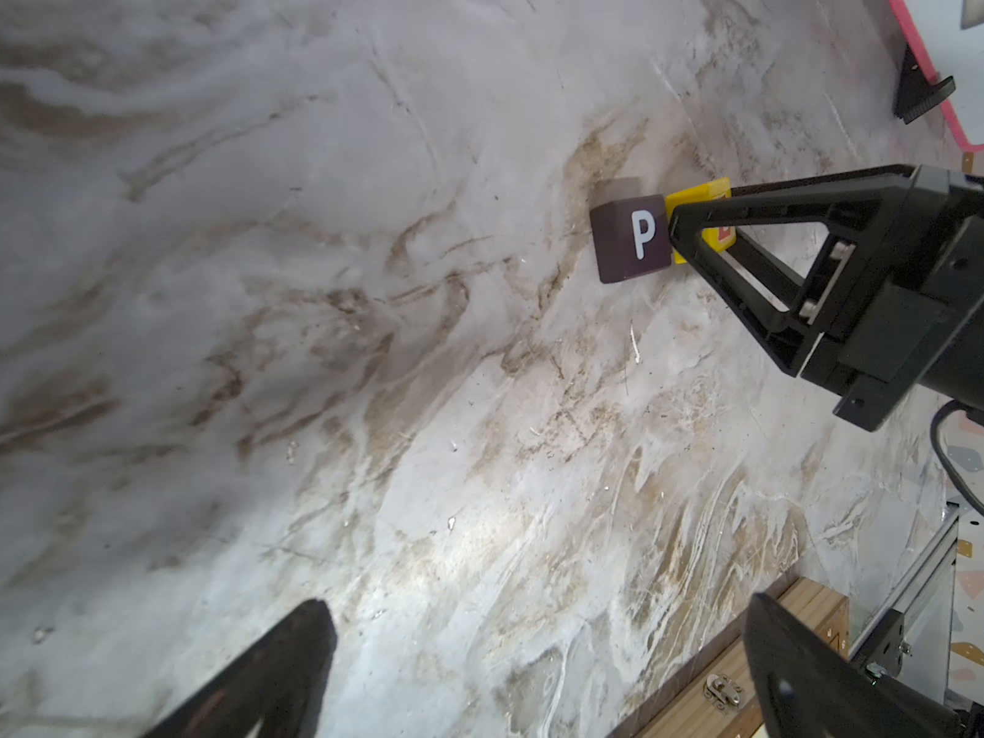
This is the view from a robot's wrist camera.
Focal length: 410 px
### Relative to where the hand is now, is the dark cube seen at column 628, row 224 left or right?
right

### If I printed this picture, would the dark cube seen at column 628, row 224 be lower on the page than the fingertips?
no

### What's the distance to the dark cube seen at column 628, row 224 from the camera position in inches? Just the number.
6.5

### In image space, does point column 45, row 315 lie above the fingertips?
yes

